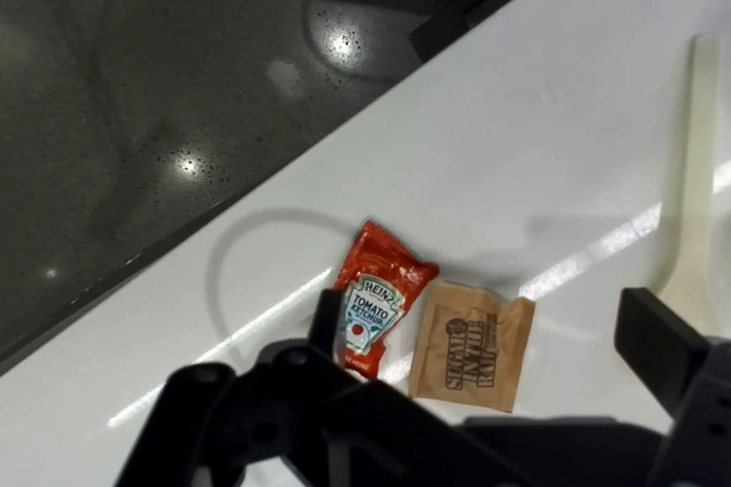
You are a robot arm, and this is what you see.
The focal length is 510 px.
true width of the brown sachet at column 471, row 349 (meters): 0.050
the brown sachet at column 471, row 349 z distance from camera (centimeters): 23.6
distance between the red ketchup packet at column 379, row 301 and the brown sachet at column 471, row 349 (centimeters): 4.9
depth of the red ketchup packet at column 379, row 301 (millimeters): 234
